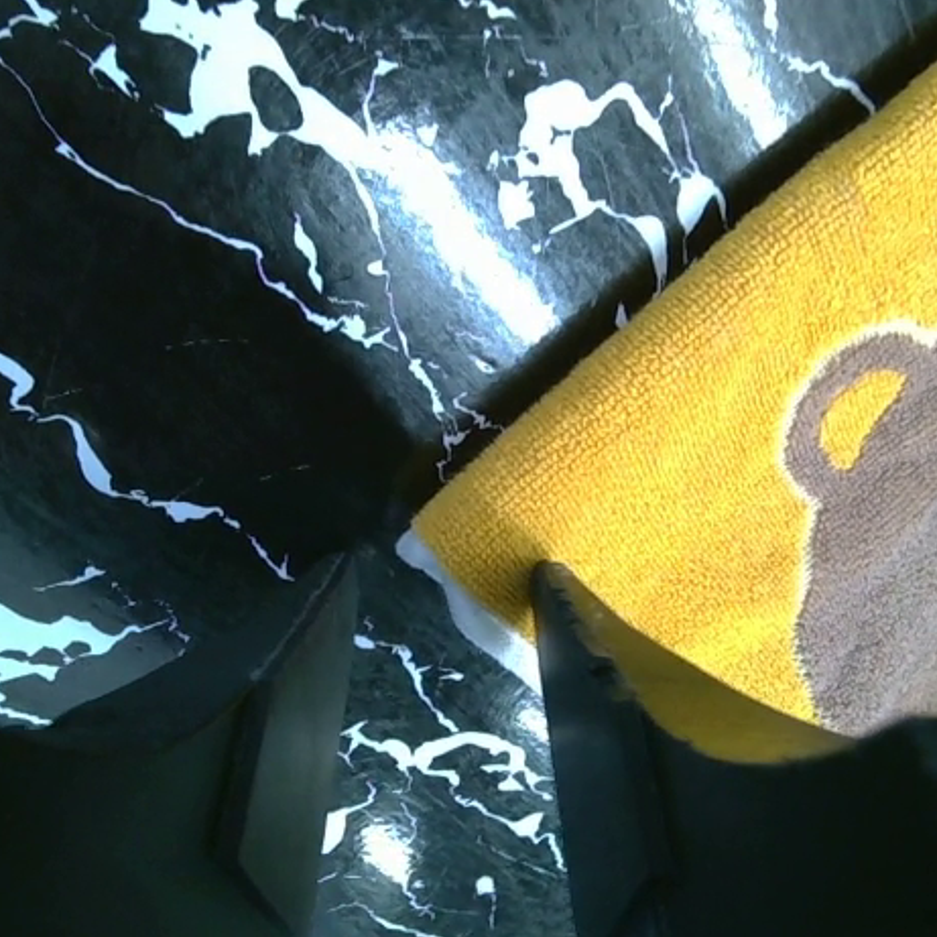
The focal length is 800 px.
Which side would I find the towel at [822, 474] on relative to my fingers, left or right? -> Right
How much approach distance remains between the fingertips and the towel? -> 2.4 centimetres
